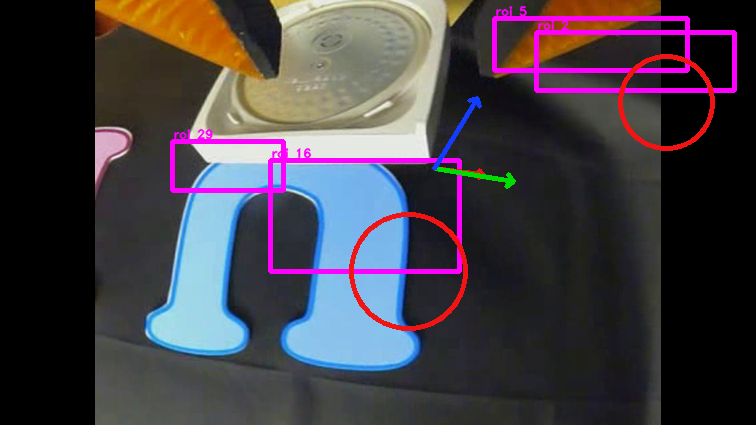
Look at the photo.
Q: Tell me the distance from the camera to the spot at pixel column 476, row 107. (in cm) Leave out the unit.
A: 61.5
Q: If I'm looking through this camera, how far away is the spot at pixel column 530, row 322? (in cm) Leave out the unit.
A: 52.4
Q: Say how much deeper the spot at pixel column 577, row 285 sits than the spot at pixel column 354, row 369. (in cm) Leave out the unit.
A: 7.5
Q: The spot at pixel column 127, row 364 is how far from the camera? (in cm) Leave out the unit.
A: 43.5
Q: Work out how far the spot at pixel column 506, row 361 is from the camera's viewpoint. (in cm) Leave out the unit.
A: 50.6
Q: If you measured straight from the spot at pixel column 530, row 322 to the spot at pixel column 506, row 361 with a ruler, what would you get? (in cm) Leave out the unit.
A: 6.7
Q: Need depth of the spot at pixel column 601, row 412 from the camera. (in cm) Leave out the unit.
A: 50.9
